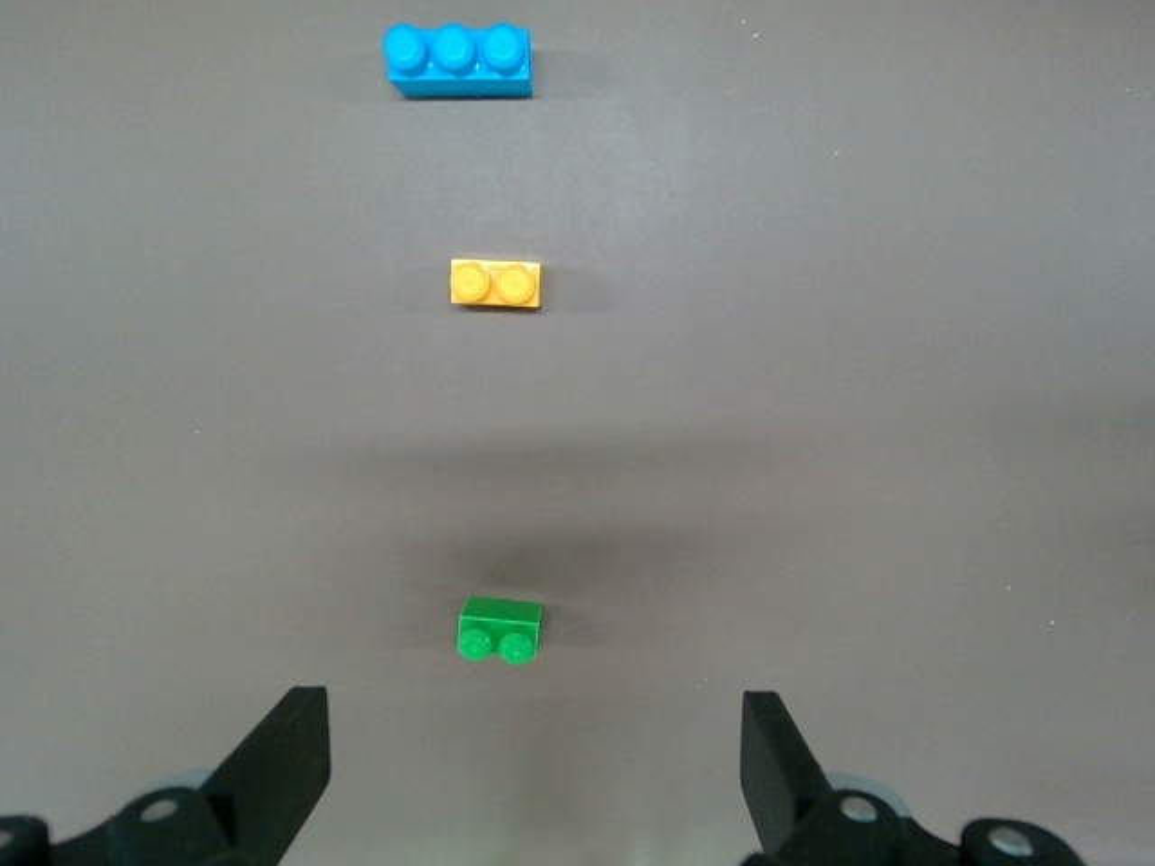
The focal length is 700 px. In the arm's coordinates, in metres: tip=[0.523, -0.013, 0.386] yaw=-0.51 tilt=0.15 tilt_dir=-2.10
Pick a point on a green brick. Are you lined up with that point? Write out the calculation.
Green brick: pixel (502, 626)
Where the gripper would land: (570, 401)
Gap right in the image ≈ -0.057 m
Gap up in the image ≈ -0.169 m
Image right, in the arm's axes = (cos(yaw), sin(yaw)) = (cos(-0.51), sin(-0.51)) = (0.873, -0.488)
Image up, in the arm's axes = (-sin(yaw), cos(yaw)) = (0.488, 0.873)
Move = gap right · image right + gap up · image up = -0.057 · (0.873, -0.488) + (-0.169) · (0.488, 0.873) = (-0.132, -0.120) m
Goal = tip + move = (0.523, -0.013) + (-0.132, -0.120) = (0.391, -0.133) m
Length of the move = √((-0.132)² + (-0.120)²) = 0.178 m
Lined up (within 0.02 m)? 0.178 ≥ 0.02, so no
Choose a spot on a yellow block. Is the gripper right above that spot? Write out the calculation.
Yellow block: pixel (479, 280)
Where the gripper would land: (570, 401)
Gap right in the image ≈ -0.059 m
Gap up in the image ≈ 0.094 m
Image right, in the arm's axes = (cos(yaw), sin(yaw)) = (cos(-0.51), sin(-0.51)) = (0.873, -0.488)
Image up, in the arm's axes = (-sin(yaw), cos(yaw)) = (0.488, 0.873)
Move = gap right · image right + gap up · image up = -0.059 · (0.873, -0.488) + 0.094 · (0.488, 0.873) = (-0.006, 0.111) m
Goal = tip + move = (0.523, -0.013) + (-0.006, 0.111) = (0.517, 0.098) m
Length of the move = √((-0.006)² + 0.111²) = 0.111 m
Lined up (within 0.02 m)? 0.111 ≥ 0.02, so no
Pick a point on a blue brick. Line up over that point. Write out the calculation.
Blue brick: pixel (452, 62)
Where the gripper would land: (570, 401)
Gap right in the image ≈ -0.069 m
Gap up in the image ≈ 0.233 m
Image right, in the arm's axes = (cos(yaw), sin(yaw)) = (cos(-0.51), sin(-0.51)) = (0.873, -0.488)
Image up, in the arm's axes = (-sin(yaw), cos(yaw)) = (0.488, 0.873)
Move = gap right · image right + gap up · image up = -0.069 · (0.873, -0.488) + 0.233 · (0.488, 0.873) = (0.053, 0.237) m
Goal = tip + move = (0.523, -0.013) + (0.053, 0.237) = (0.576, 0.224) m
Length of the move = √(0.053² + 0.237²) = 0.243 m
Lined up to begin with (within 0.02 m)? 0.243 ≥ 0.02, so no
